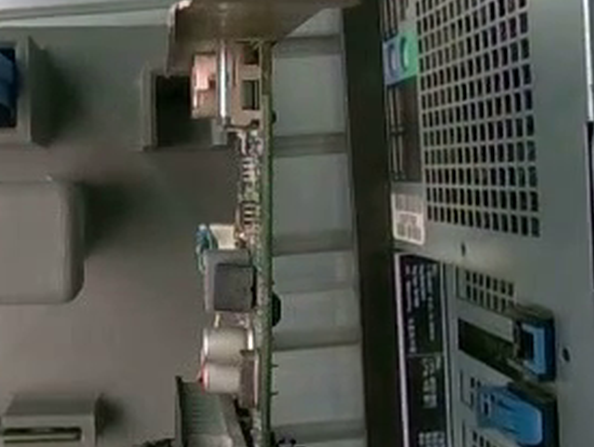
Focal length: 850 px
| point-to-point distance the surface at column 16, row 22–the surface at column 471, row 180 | 189 millimeters. |
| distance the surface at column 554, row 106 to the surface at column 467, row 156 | 60 millimeters. |
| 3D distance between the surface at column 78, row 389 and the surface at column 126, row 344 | 27 millimeters. |
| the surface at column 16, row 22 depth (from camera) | 329 millimeters. |
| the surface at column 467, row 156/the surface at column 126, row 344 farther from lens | The surface at column 126, row 344. |
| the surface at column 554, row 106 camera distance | 204 millimeters. |
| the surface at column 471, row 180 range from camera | 263 millimeters. |
